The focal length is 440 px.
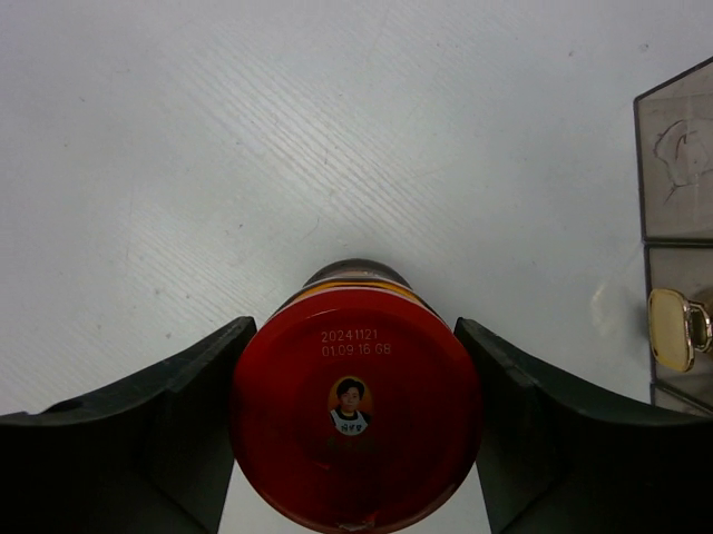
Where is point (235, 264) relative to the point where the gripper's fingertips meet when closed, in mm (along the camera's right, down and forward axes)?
(-64, -21, 92)

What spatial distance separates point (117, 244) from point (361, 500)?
200 mm

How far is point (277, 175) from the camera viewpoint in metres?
0.237

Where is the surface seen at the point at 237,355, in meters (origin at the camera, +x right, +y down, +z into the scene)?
(-0.034, 0.026, 0.129)

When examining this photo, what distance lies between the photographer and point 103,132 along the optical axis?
23.7 cm

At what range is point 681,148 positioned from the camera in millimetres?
206

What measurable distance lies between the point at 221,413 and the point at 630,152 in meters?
0.242

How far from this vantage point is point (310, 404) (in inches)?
4.18

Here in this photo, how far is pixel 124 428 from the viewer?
7.0cm

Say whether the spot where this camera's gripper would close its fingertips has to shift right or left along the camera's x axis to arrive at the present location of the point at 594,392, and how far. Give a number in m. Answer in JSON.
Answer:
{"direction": "right", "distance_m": 0.046}

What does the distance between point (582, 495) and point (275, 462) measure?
6.9 cm

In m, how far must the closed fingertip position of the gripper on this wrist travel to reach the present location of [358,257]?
0.095

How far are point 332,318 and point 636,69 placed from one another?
0.765 feet

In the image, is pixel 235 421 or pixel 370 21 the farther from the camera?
pixel 370 21

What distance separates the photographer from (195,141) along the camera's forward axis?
237 mm

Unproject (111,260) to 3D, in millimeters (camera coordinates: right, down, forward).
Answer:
(-133, -2, 242)

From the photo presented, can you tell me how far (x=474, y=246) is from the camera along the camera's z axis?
23.9 cm

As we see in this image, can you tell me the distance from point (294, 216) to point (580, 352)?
17.6cm

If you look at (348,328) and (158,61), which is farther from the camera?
(158,61)

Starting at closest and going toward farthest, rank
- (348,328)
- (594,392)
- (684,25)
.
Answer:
(594,392) < (348,328) < (684,25)

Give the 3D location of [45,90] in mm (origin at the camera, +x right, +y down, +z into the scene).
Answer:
(-167, -95, 235)

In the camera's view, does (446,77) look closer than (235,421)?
No

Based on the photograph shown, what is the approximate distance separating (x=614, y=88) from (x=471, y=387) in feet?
0.687

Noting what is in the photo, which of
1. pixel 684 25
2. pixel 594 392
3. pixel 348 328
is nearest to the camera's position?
pixel 594 392

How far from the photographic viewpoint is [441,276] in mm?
241

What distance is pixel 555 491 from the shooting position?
0.241ft

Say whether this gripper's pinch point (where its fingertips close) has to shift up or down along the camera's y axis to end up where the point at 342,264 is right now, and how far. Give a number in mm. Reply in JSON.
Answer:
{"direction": "up", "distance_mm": 21}
